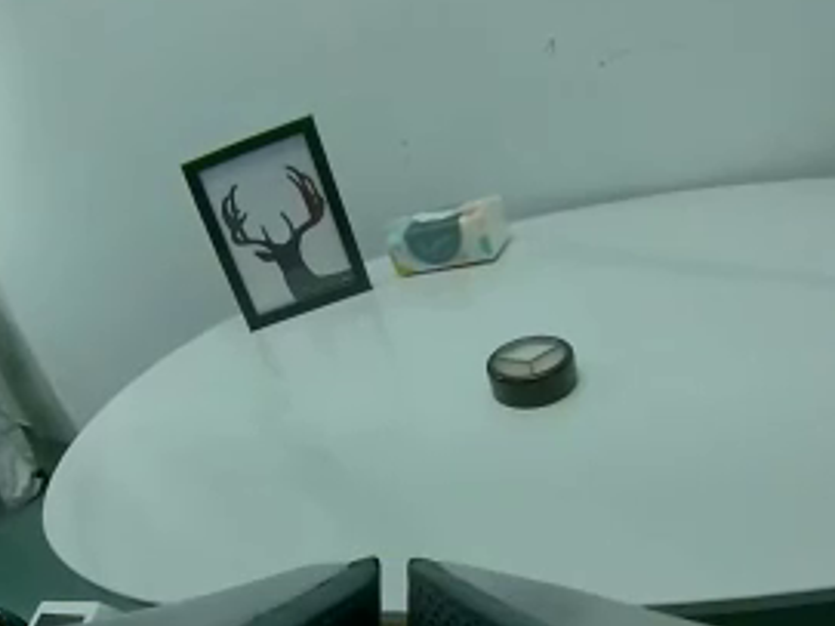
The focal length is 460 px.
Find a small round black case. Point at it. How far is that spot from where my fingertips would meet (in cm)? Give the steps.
Where the fingertips would meet: at (370, 563), depth ≈ 10.7 cm
Small round black case: at (531, 371), depth ≈ 24.1 cm
Forward = object depth - fingertip depth = 24.1 - 10.7 = 13.4 cm
Right of the fingertips ≈ 7.7 cm
Down from the fingertips ≈ -3.9 cm
Straight-line distance = sqrt(forward^2 + right^2 + down^2) = sqrt(13.4^2 + 7.7^2 + (-3.9)^2) = 15.9 cm
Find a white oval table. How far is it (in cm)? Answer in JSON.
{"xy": [802, 396], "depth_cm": 17.4}
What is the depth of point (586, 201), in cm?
59.2
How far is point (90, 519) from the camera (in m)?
0.272
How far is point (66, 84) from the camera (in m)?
0.995
